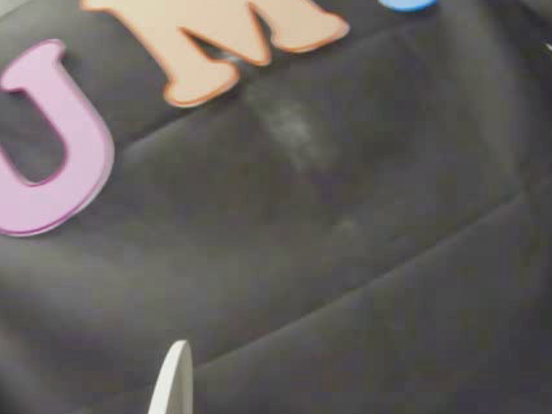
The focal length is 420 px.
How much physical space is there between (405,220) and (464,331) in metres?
0.204

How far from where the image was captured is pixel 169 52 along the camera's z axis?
57.8 cm

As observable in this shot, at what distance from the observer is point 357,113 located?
586 millimetres

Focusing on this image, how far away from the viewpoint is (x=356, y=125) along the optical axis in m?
0.584

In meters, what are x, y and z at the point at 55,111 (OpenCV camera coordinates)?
(-0.310, -0.179, 0.551)

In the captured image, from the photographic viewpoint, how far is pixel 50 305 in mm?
503

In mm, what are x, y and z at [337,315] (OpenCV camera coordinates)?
(87, 158, 538)

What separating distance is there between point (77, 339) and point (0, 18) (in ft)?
2.167

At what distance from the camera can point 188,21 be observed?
586 mm

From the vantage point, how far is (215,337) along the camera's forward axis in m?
0.519

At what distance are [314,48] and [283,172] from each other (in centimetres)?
23.5

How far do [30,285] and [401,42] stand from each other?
0.725 meters

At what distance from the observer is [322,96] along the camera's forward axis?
585 mm

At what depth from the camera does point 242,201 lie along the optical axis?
0.552 meters

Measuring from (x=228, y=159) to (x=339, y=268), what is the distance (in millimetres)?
218

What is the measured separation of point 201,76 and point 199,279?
0.329m

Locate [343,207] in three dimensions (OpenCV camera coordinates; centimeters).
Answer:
(9.1, -0.2, 56.3)

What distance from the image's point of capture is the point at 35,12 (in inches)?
22.62
